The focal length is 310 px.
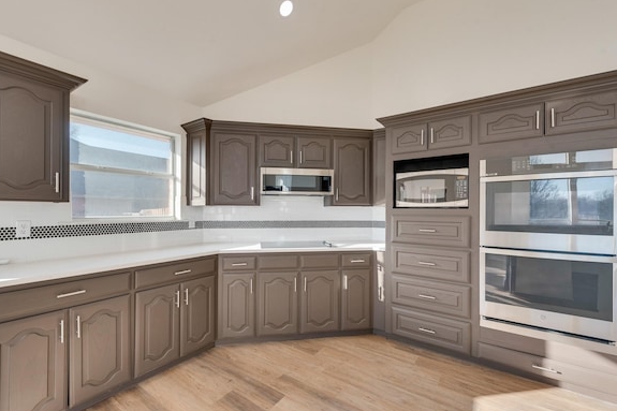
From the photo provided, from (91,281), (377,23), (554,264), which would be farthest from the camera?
(377,23)

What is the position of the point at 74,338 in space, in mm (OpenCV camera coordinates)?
(-1410, 801, 1814)

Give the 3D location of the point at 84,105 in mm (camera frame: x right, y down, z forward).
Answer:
(-1792, -794, 2426)

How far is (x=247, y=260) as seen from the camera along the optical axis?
9.40 ft

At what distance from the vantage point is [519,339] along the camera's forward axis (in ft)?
7.76

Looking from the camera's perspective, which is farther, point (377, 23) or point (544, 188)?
point (377, 23)

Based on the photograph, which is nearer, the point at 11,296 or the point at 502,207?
the point at 11,296

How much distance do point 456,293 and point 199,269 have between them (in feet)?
7.19

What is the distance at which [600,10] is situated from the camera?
2484 mm

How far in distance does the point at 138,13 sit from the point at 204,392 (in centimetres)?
265

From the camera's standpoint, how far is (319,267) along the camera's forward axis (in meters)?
3.03

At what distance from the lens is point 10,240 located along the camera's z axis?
201 cm

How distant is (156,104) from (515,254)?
3.40 meters

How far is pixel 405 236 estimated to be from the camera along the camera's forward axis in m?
2.91

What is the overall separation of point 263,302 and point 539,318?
7.16 ft

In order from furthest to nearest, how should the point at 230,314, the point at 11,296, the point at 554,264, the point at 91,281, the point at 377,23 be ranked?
the point at 377,23
the point at 230,314
the point at 554,264
the point at 91,281
the point at 11,296

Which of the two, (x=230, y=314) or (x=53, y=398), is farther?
(x=230, y=314)

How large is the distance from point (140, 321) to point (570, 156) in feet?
10.5

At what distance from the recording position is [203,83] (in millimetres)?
3077

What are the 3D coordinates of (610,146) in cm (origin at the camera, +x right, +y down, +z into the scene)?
(194, -38, 207)

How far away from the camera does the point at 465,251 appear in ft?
8.53

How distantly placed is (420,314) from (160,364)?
7.23 feet

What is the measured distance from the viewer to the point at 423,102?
3424mm
